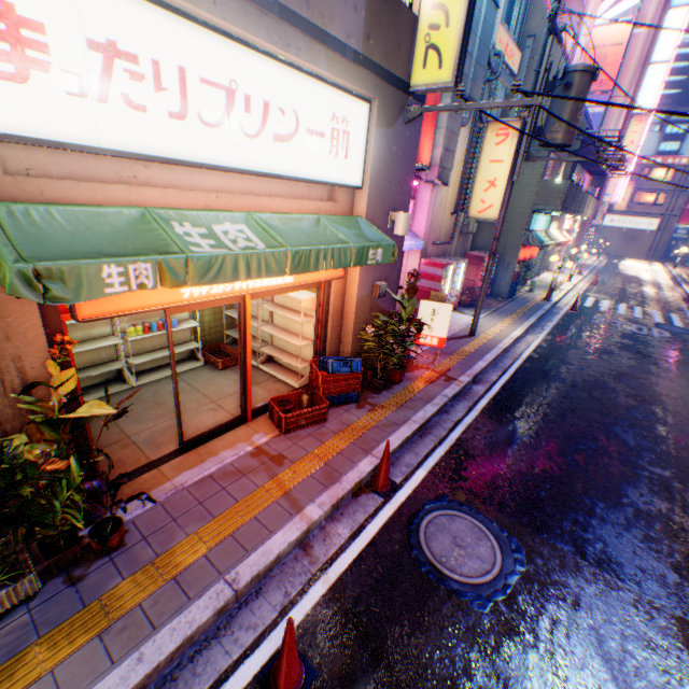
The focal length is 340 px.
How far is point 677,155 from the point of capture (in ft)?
206

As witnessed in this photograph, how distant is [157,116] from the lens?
11.3ft

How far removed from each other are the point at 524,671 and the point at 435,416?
167 inches

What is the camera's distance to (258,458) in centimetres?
539

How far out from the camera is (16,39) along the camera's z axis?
259 centimetres

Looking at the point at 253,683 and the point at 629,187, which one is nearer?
the point at 253,683

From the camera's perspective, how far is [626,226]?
48.7 metres

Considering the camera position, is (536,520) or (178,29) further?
(536,520)

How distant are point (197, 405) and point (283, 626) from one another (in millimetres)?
4085

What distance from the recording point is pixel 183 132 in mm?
3676

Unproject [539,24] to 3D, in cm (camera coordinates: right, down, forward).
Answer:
(791, -1296, 1395)

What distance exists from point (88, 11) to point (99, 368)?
214 inches

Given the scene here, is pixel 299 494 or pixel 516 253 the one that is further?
pixel 516 253

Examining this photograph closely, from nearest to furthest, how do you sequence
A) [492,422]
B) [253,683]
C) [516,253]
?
[253,683] → [492,422] → [516,253]

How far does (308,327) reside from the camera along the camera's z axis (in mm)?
7336

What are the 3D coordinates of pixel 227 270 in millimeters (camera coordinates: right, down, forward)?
(-1238, -782, 3652)

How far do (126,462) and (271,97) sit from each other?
540 centimetres

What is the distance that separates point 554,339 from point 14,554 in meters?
14.6

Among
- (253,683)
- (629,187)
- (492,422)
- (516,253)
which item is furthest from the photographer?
(629,187)

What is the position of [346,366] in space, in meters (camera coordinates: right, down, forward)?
(0.03, 0.40, 6.32)

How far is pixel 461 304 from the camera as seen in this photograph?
49.6 feet

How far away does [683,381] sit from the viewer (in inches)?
403

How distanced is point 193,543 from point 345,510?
6.44ft
